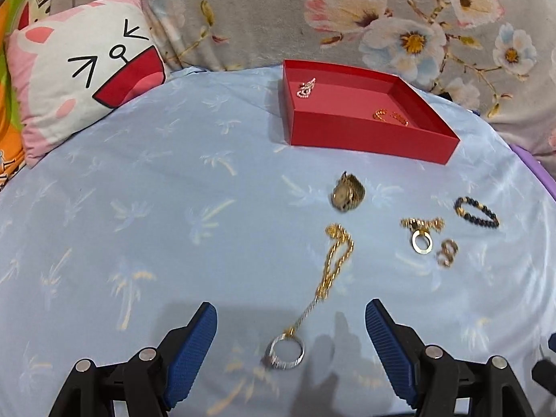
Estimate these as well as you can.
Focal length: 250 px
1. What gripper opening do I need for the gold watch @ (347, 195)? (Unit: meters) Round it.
0.03 m
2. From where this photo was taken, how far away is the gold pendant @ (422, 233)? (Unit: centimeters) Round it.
20 cm
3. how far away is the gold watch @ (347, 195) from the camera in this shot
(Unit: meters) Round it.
0.20 m
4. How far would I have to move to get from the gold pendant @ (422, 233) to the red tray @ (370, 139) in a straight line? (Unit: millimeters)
138 mm
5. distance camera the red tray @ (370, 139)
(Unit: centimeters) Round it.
27 cm
